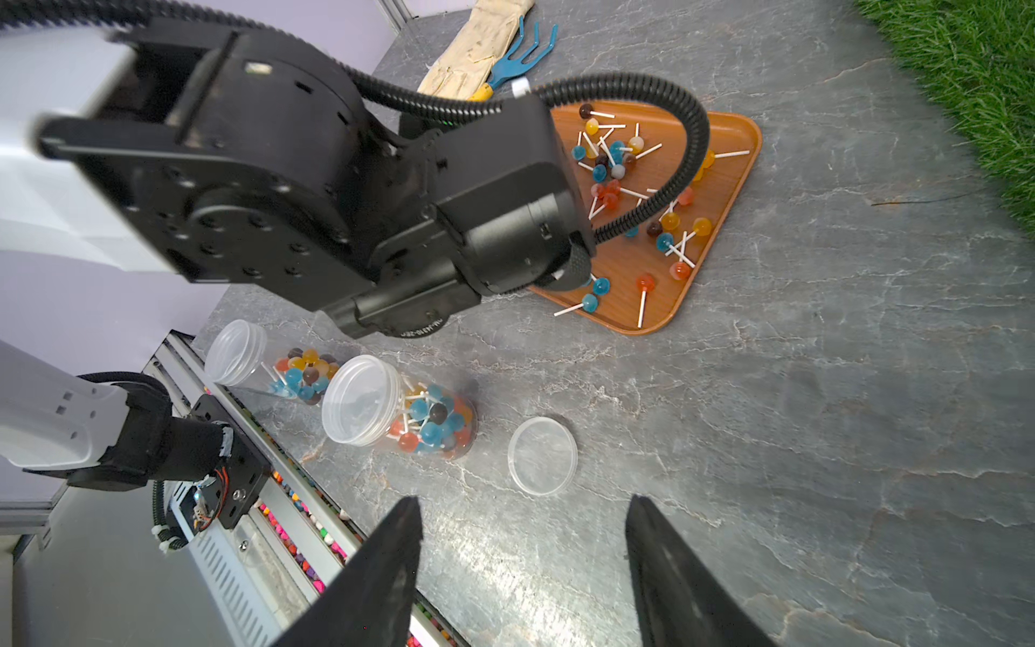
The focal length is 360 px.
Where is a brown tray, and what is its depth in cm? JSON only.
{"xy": [627, 257], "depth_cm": 33.0}
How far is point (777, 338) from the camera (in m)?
0.261
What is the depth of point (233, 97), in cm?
10.5
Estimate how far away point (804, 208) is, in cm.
28.9
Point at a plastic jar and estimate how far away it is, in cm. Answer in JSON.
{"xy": [383, 410], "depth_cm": 23.5}
